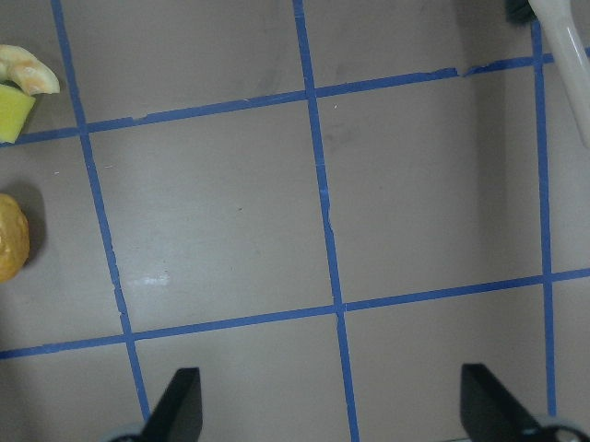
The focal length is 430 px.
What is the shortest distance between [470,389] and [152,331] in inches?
16.79

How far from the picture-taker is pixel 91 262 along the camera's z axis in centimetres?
47.7

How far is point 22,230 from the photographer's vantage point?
444 millimetres

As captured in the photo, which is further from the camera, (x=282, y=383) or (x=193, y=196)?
(x=282, y=383)

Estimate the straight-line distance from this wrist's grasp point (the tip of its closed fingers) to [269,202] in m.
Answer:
0.319

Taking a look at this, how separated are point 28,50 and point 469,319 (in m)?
0.562

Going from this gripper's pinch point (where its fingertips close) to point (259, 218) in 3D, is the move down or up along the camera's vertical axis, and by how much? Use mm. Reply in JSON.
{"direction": "up", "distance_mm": 59}

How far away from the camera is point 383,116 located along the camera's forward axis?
0.450 meters

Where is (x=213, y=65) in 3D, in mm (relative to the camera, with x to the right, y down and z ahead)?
(-90, -158, 440)

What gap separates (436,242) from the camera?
1.555ft

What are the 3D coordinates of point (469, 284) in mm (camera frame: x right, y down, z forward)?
(192, 75, 483)

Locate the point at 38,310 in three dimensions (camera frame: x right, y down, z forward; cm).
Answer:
(-30.1, 10.6, 48.7)

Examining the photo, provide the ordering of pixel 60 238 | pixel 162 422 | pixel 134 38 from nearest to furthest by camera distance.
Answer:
pixel 162 422
pixel 134 38
pixel 60 238

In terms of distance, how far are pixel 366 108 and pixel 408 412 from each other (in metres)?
0.360

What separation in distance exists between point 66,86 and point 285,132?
23.3 centimetres

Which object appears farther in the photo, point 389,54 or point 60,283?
point 60,283

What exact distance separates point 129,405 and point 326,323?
0.257m

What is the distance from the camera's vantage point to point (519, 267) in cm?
47.9

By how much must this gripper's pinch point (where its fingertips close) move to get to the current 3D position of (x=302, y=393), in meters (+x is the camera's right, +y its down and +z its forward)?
(-0.008, 0.149, 0.347)

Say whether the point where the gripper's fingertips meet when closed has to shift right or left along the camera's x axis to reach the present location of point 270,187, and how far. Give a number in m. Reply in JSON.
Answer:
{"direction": "left", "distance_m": 0.043}

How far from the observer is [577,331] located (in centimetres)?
49.4

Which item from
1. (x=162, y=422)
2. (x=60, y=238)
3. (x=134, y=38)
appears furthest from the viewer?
(x=60, y=238)

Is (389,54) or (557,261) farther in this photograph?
(557,261)

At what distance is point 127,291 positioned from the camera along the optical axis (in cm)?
48.3

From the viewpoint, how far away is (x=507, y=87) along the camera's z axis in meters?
0.445

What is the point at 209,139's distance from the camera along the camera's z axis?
0.453 metres

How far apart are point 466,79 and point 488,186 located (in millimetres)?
116
